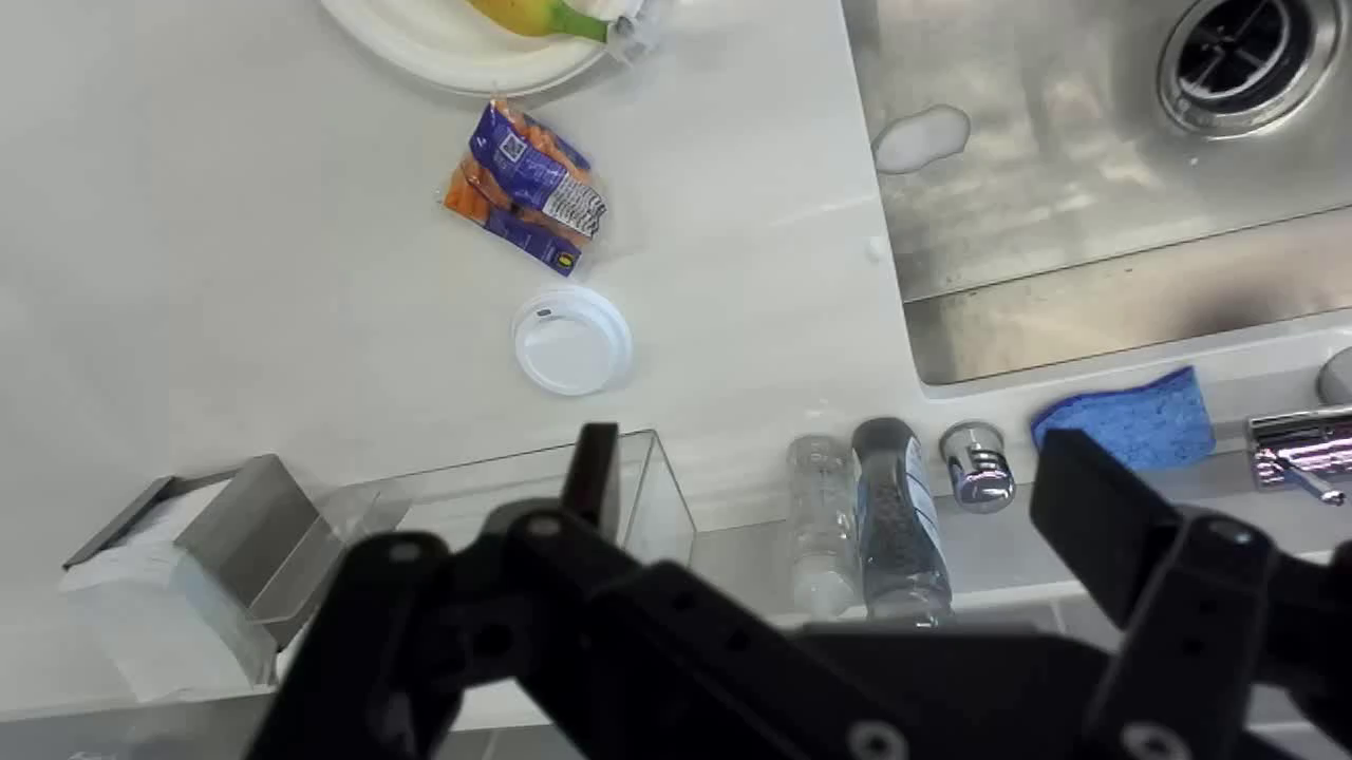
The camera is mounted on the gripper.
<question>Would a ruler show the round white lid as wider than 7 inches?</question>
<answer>no</answer>
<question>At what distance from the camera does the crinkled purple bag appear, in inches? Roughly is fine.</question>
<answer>19</answer>
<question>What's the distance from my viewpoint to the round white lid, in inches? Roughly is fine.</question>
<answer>22</answer>
